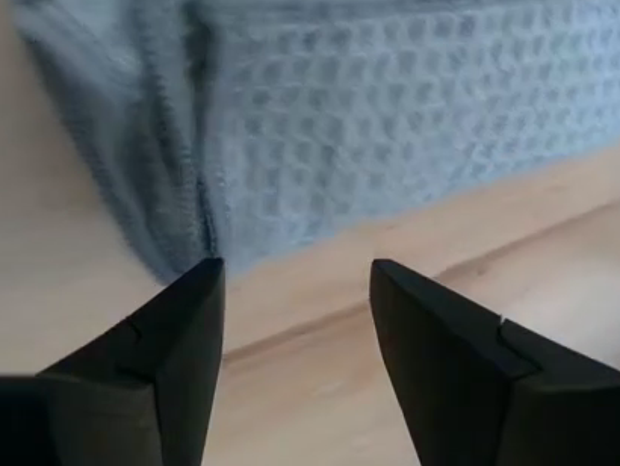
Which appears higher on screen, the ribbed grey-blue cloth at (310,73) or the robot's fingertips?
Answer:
the ribbed grey-blue cloth at (310,73)
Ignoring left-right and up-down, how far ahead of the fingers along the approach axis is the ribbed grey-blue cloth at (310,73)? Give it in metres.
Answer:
0.018 m
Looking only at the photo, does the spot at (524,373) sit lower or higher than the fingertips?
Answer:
lower
